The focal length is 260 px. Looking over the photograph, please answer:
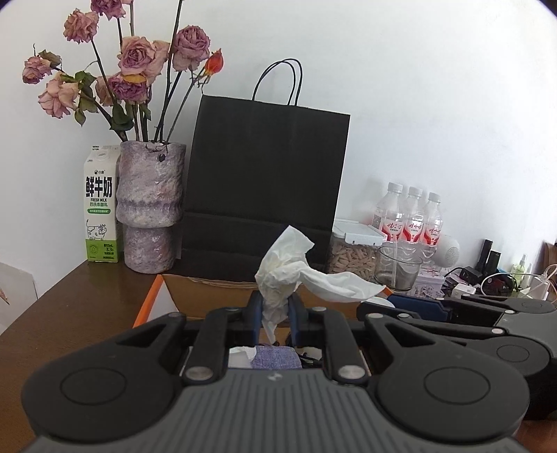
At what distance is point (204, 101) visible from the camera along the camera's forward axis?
1.245ft

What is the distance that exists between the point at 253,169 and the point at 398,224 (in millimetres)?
328

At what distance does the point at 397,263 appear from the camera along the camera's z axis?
0.448m

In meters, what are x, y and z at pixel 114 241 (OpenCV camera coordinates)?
(-0.323, 0.016, 0.446)

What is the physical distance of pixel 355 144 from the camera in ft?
1.703

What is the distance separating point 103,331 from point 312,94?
560 millimetres

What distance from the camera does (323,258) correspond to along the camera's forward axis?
0.454 m

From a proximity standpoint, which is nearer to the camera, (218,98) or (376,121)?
(218,98)

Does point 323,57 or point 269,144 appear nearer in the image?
point 269,144

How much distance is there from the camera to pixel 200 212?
16.66 inches

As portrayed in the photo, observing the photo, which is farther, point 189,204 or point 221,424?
point 189,204

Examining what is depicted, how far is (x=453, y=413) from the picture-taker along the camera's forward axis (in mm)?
36

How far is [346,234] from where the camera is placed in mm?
442

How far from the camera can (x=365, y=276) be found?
0.478m

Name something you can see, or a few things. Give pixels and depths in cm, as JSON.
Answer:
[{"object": "milk carton", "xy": [101, 209], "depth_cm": 41.9}, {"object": "open cardboard box", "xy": [209, 293], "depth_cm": 33.2}, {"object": "crumpled white tissue", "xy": [296, 268], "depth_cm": 13.7}]

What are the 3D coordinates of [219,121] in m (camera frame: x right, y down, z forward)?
(-0.092, -0.184, 0.390)

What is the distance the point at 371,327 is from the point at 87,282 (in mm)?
469

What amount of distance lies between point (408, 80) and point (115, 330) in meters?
0.749
